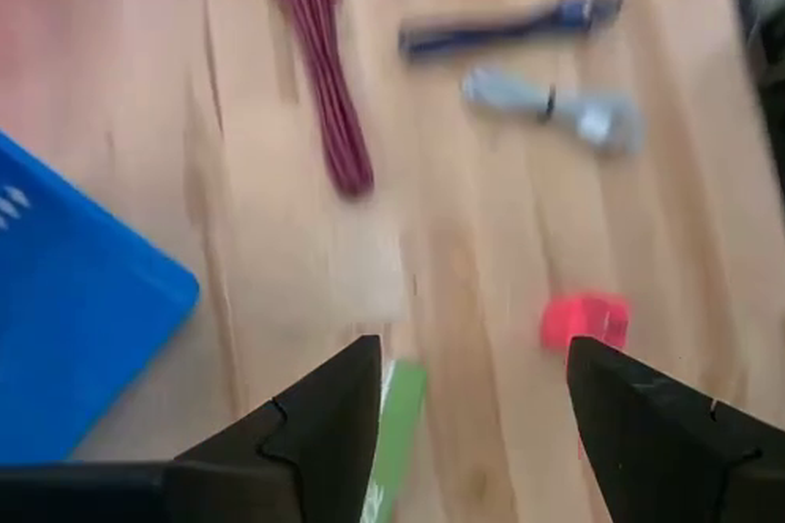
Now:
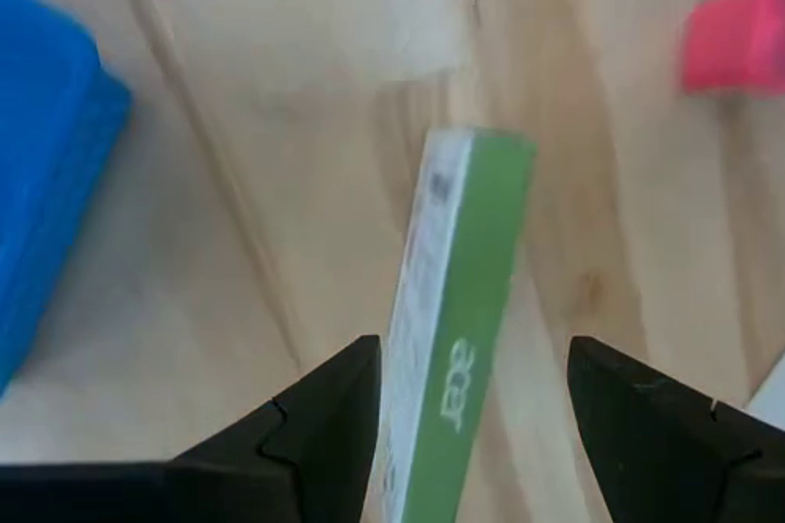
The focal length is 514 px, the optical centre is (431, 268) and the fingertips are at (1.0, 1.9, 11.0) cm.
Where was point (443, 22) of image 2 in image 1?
[393, 288]
